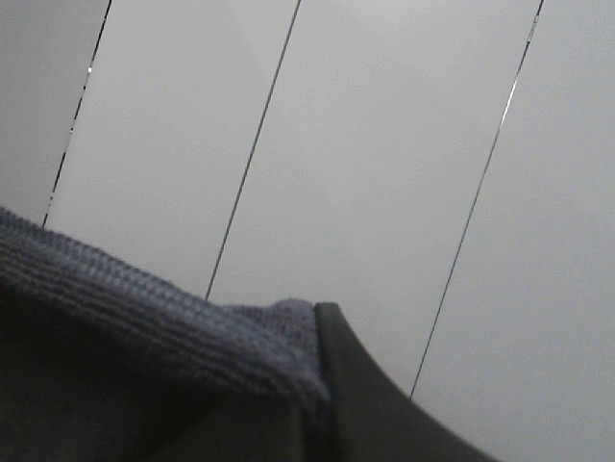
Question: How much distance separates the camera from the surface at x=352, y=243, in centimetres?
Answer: 73.8 cm

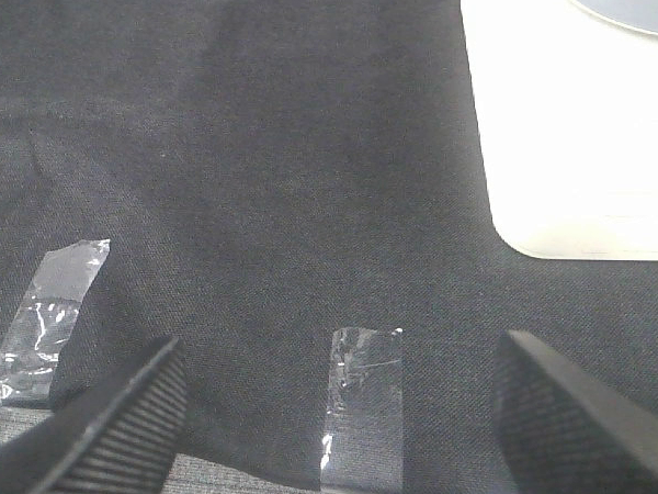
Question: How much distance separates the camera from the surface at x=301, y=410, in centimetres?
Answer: 32.5 cm

